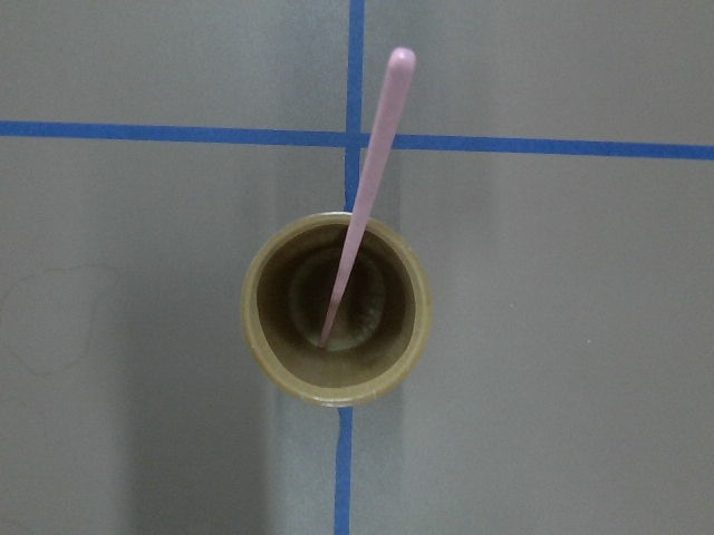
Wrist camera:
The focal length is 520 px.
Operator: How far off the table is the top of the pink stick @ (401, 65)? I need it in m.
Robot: Its top is 0.209 meters up.
